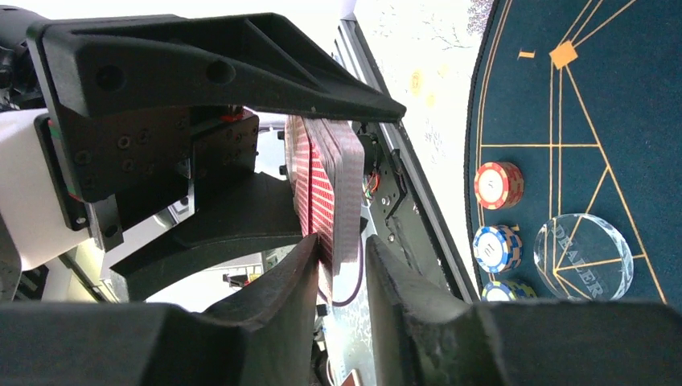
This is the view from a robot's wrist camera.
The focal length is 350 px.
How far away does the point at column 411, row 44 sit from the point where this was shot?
approx. 17.3 in
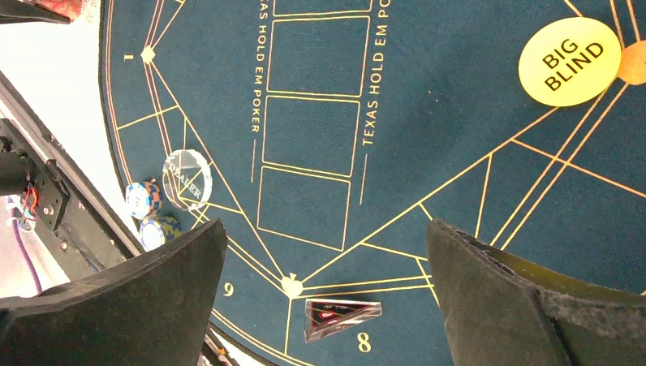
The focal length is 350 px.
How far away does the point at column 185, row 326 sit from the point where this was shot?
approx. 4.2 in
